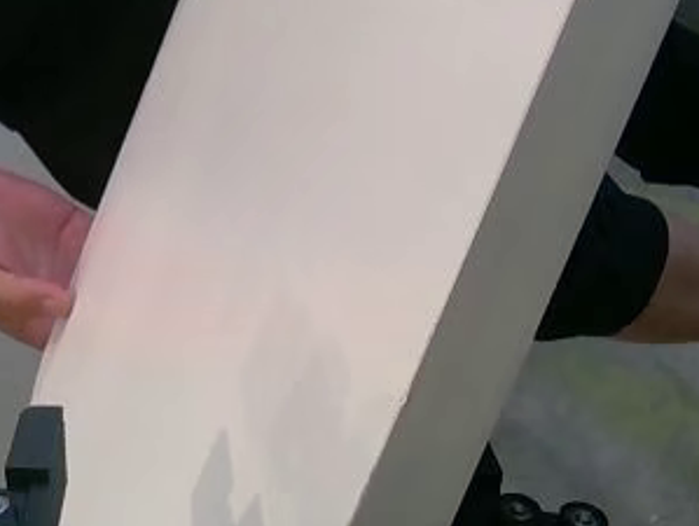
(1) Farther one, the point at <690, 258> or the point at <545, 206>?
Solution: the point at <690, 258>
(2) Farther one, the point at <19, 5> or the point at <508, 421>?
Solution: the point at <508, 421>
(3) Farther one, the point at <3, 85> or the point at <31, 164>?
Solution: the point at <31, 164>
